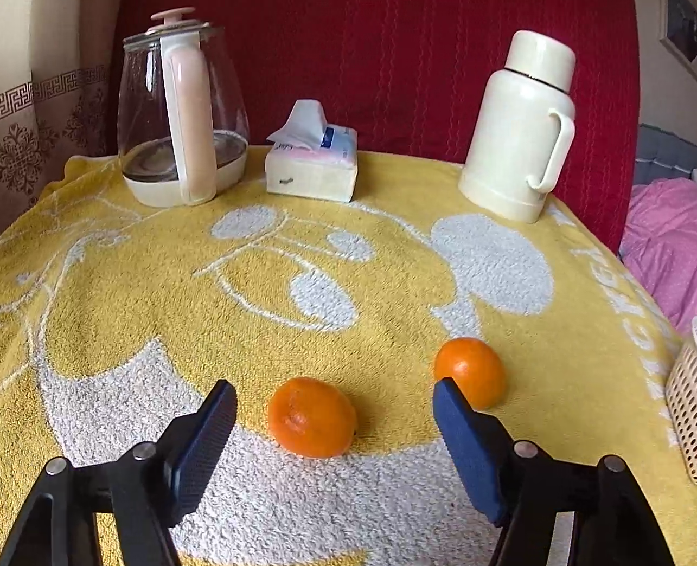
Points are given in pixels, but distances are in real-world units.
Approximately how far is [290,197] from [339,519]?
0.296 metres

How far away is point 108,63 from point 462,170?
95.4 centimetres

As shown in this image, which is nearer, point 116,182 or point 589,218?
point 116,182

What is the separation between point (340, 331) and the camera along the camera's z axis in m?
0.210

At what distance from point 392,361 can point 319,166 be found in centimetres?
21.1

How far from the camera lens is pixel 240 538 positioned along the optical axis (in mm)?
108

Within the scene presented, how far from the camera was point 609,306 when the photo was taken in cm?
27.5

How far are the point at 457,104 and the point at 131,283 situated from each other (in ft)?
2.865

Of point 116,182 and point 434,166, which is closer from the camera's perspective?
point 116,182

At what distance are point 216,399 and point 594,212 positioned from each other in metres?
1.241

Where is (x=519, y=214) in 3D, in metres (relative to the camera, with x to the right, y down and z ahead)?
(0.218, -0.087, 0.378)

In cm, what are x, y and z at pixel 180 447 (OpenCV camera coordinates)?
(-4.2, 4.1, 6.8)

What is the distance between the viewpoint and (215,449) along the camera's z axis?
83 mm

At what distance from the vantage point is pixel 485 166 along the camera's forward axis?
37.5 centimetres

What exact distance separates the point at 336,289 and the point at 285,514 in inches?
6.00

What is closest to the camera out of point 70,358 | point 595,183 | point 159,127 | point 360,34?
point 70,358

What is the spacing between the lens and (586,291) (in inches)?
11.33

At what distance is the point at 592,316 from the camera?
0.850ft

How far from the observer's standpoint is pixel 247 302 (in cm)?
21.8

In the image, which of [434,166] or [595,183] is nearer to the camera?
[434,166]

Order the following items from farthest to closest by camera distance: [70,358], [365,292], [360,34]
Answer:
[360,34] → [365,292] → [70,358]

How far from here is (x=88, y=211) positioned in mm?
273

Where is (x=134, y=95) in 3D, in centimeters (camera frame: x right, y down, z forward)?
(-20.8, -18.9, 24.1)
